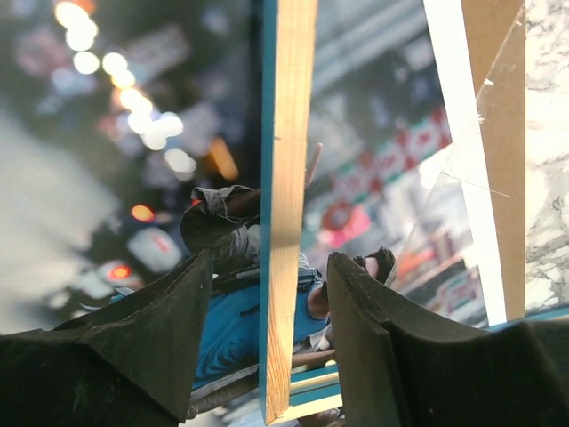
(1) Would the hand remain short of the blue strip at (271, 73) following a 3 centimeters forward move along its axis? (yes/no)
Solution: Yes
